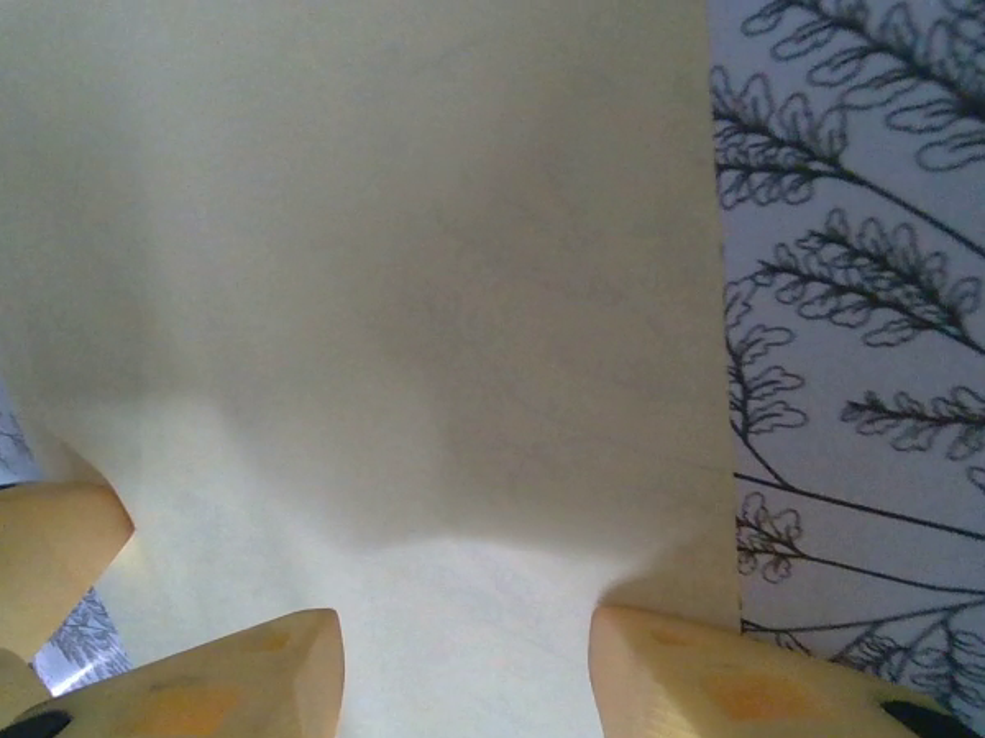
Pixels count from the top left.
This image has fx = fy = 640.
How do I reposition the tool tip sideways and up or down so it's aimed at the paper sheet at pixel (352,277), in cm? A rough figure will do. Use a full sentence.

To line the gripper up with the paper sheet, it should move 2cm to the left and 5cm up.

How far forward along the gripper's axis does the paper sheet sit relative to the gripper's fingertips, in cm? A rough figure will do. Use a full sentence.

Along the gripper's pointing direction, the paper sheet lies ahead of the fingertips by 2cm.

